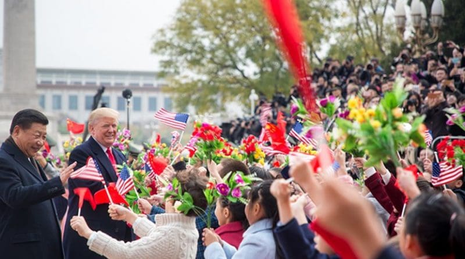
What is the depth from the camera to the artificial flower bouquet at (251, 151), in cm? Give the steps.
Edges: (248, 135), (263, 164)
Physical size across the line of sight ≈ 30.7 cm
Size in pixels = √((263 − 248)² + (164 − 135)²) = 33 px
Focal length ≈ 900 px
Distance from the camera = focal length × physical size ÷ size in pixels = 900 × 30.7 ÷ 33 = 837.3 cm
